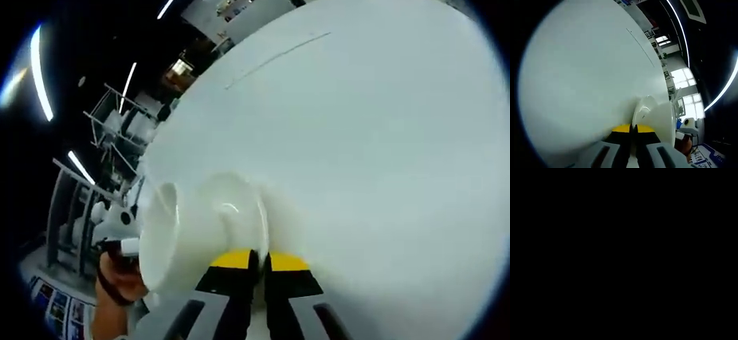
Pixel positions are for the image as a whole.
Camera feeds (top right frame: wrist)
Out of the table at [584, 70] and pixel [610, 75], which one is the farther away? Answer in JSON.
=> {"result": "pixel [610, 75]"}
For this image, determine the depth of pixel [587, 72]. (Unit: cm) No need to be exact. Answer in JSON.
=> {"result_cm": 8}
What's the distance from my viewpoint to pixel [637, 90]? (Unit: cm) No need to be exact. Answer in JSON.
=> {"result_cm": 17}
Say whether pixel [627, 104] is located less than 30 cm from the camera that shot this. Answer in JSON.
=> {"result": true}
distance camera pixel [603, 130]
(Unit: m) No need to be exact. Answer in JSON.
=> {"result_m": 0.08}
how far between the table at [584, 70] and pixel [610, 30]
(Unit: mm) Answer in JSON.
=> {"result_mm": 149}
